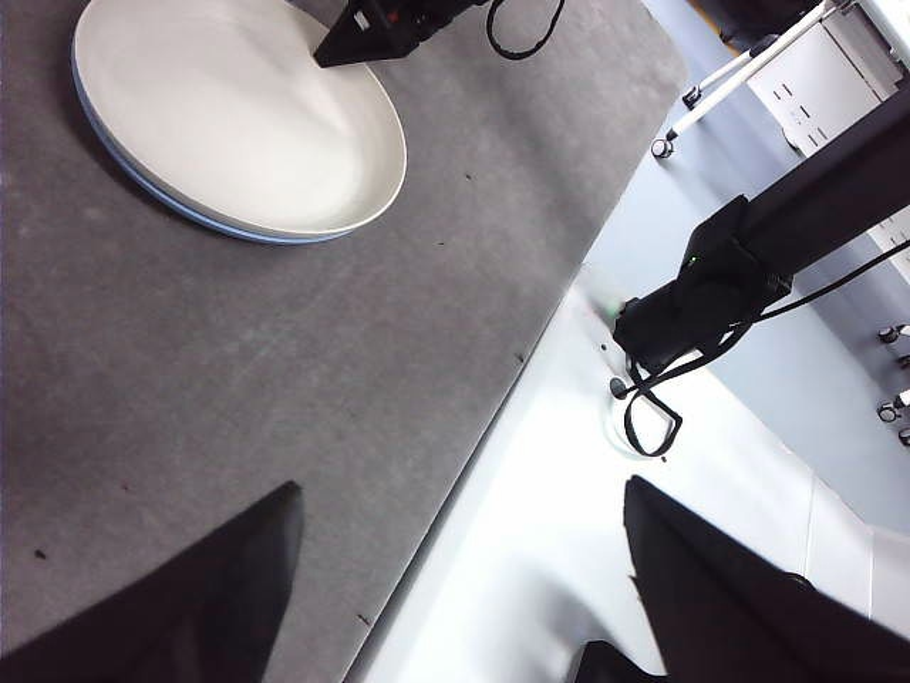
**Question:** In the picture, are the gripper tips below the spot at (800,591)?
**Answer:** No.

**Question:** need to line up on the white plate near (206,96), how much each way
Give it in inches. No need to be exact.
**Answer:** The in-plane displacement between the gripper axis and the white plate amounts to 7in left and 3in up.

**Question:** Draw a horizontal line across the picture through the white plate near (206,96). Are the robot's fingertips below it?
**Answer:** Yes.

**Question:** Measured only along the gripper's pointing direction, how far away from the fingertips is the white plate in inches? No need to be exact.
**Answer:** In the gripper's forward direction, the gap from the tips to the white plate measures 13in.

